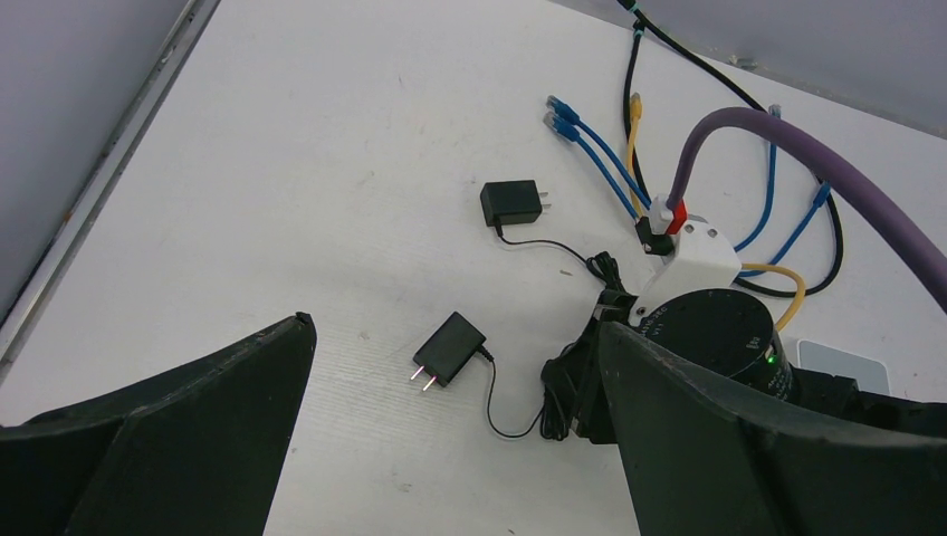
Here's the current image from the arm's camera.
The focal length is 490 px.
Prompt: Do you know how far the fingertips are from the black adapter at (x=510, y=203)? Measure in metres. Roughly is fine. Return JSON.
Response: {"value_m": 0.31}

